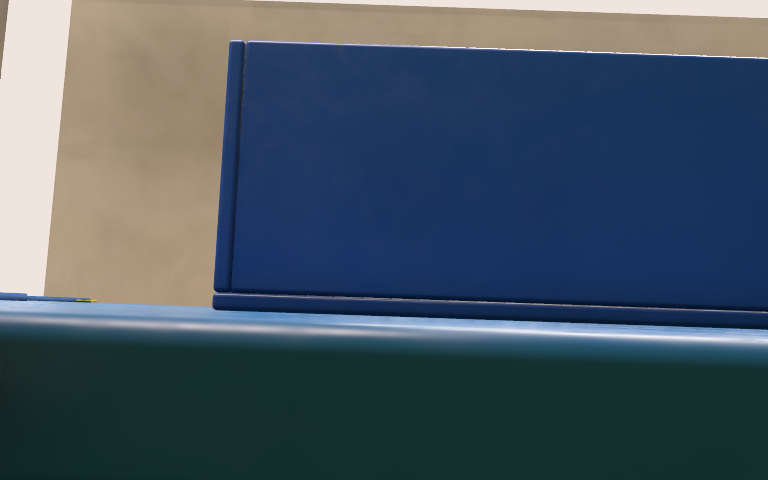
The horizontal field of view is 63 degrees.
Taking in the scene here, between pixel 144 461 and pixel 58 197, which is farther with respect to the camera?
pixel 58 197

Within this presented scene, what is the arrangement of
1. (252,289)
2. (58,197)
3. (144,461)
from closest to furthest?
(144,461) → (252,289) → (58,197)

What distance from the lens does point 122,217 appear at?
3.854 metres

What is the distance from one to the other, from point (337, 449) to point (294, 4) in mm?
4175

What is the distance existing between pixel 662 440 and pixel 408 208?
0.328 metres

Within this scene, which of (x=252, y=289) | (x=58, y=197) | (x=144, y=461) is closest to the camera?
(x=144, y=461)

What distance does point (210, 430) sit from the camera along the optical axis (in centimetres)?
18.3

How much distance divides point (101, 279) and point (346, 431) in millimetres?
4012

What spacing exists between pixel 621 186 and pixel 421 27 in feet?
12.264

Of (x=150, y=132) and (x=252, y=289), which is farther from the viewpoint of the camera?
(x=150, y=132)

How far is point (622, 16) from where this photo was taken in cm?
400.9

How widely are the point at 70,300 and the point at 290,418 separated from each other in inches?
61.53

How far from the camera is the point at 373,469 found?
0.597ft

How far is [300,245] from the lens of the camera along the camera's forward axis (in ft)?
1.610

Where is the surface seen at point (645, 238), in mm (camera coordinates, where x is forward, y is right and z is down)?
(492, 205, -1)

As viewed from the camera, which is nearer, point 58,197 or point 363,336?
point 363,336

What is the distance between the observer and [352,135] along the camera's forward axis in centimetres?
50.1

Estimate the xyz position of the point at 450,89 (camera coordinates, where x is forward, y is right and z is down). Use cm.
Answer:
(50.5, 5.4, -12.1)

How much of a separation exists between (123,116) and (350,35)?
151.2 centimetres

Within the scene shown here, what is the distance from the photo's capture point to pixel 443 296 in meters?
0.487

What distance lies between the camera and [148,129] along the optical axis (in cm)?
391.7

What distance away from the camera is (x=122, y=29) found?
157.12 inches

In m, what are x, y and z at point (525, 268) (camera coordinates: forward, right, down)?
(0.489, 0.110, 0.022)
